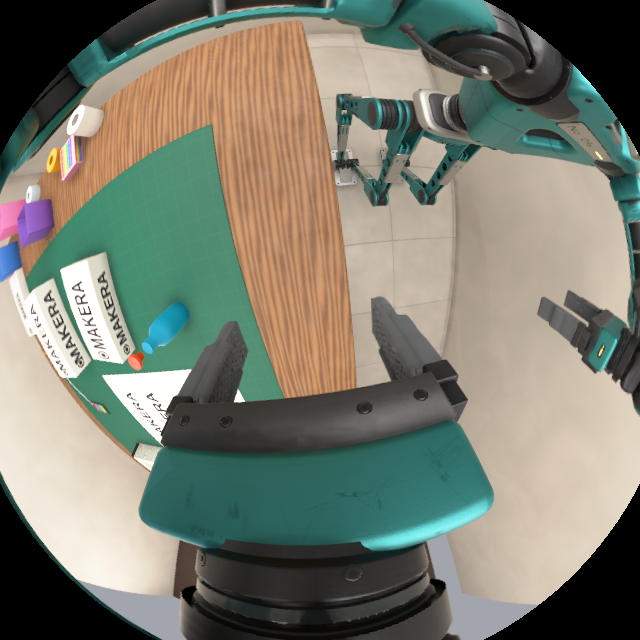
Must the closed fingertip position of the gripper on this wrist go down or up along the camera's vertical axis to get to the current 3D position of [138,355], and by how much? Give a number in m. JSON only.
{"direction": "down", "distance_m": 0.069}

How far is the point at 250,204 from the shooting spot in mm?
414

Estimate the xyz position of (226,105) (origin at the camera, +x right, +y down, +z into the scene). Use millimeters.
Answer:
(-212, -486, 283)

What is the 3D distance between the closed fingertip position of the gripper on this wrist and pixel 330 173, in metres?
0.40

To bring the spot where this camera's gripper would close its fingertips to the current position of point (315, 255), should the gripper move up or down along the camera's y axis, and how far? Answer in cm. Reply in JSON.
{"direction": "up", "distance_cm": 15.3}

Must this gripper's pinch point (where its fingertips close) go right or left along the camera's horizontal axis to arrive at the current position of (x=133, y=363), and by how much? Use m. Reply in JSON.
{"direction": "left", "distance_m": 0.364}

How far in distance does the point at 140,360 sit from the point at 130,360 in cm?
2.4

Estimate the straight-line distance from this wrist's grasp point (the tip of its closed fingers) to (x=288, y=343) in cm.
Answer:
45.2

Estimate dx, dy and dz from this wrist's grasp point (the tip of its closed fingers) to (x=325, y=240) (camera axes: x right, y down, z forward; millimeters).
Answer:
(23, -184, 314)

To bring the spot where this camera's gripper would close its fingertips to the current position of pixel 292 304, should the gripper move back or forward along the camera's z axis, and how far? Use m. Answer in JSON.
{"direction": "forward", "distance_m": 0.386}

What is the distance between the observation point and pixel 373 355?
5.124 ft

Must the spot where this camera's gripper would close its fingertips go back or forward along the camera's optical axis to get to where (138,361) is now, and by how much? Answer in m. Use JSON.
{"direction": "forward", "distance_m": 0.168}

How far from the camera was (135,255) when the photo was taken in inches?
16.78

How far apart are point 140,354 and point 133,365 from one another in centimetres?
3.0

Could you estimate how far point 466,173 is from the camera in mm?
835

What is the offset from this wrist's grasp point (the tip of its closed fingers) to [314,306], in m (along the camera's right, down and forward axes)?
(-0.004, -0.038, 0.392)

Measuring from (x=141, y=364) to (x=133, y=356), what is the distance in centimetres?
2.4

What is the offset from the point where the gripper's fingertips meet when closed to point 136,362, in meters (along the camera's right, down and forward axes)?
(-0.357, 0.081, 0.165)

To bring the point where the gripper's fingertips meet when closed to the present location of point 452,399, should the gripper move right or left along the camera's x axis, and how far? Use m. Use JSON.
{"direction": "right", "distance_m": 0.057}

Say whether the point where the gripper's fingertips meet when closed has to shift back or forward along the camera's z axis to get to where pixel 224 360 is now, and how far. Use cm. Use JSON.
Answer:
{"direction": "back", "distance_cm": 4.1}
